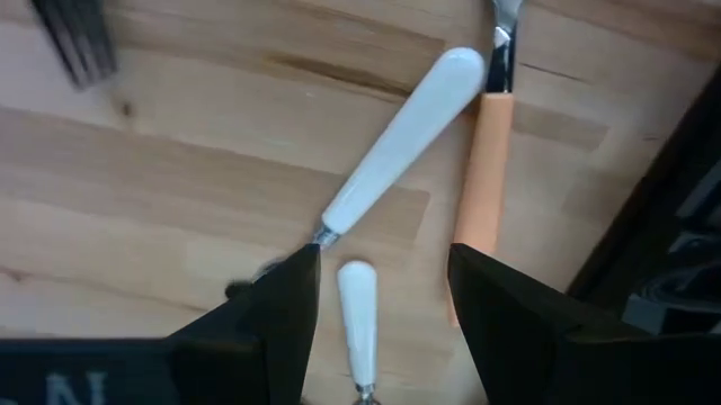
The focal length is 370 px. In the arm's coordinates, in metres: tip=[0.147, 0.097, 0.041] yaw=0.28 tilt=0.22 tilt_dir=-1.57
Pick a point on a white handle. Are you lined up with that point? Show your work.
White handle: pixel (401, 137)
Spot straight below the gripper: (391, 187)
Gap right in the image ≈ 0.002 m
Gap up in the image ≈ 0.021 m
Image right, in the arm's axes = (cos(yaw), sin(yaw)) = (cos(0.28), sin(0.28)) = (0.961, 0.276)
Image up, in the arm's axes = (-sin(yaw), cos(yaw)) = (-0.276, 0.961)
Move = gap right × image right + gap up × image up = 0.002 × (0.961, 0.276) + 0.021 × (-0.276, 0.961) = (-0.004, 0.021) m
New position = tip + move = (0.147, 0.097) + (-0.004, 0.021) = (0.143, 0.118) m
Distance to move = √((-0.004)² + 0.021²) = 0.021 m
Lined up (within 0.02 m)? 0.021 ≥ 0.02, so no
